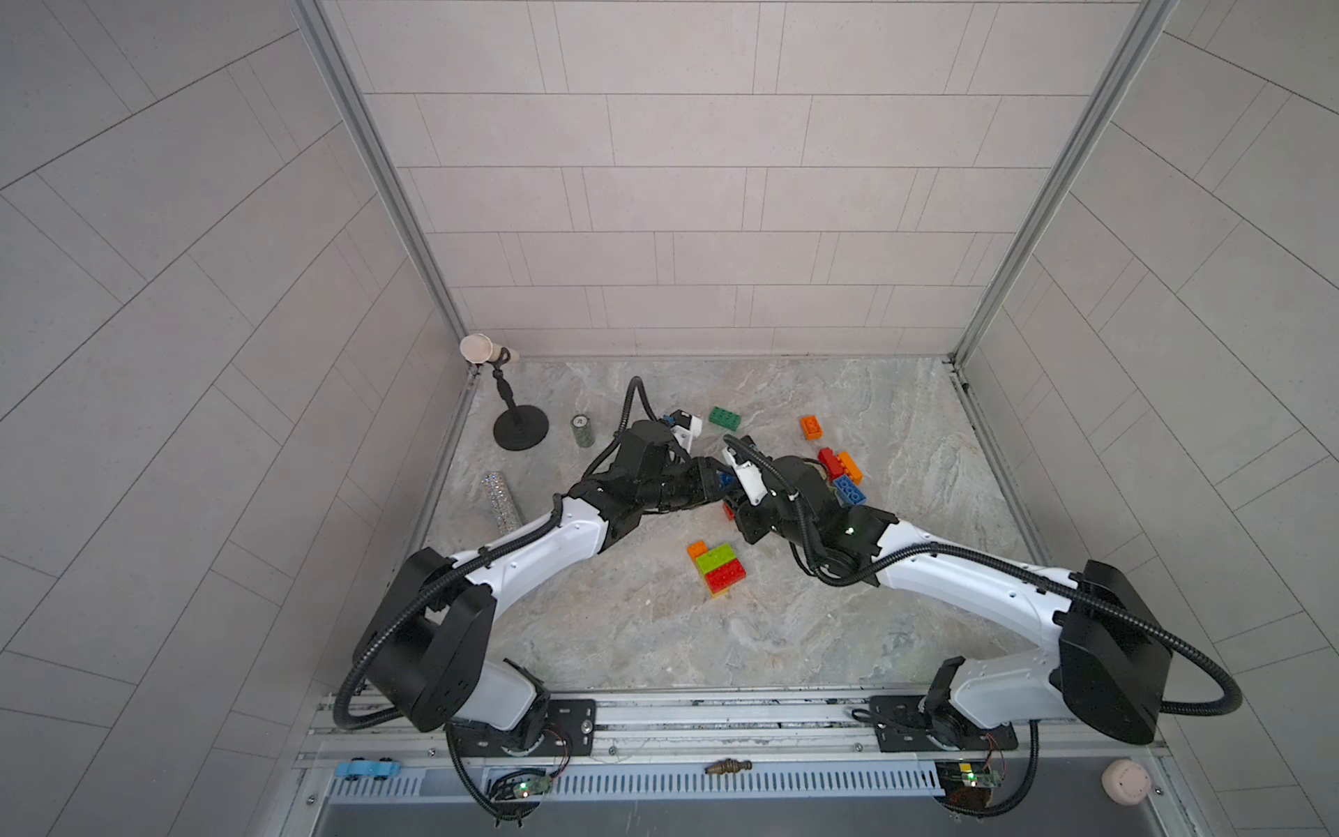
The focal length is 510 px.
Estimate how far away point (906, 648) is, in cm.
81.2
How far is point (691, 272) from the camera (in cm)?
108.1
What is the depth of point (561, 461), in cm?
102.9
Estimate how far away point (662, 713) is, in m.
0.759
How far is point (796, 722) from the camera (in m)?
0.752
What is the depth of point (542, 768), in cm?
70.9
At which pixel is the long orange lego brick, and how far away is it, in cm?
(851, 466), 100.4 cm
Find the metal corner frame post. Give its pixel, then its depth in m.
(1149, 18), 0.719 m
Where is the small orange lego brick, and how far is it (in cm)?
(812, 431), 106.4 cm
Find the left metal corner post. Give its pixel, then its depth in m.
(315, 14), 0.717 m
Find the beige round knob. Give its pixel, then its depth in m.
(1123, 780), 0.674 m
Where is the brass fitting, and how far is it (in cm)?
(727, 765), 69.4 cm
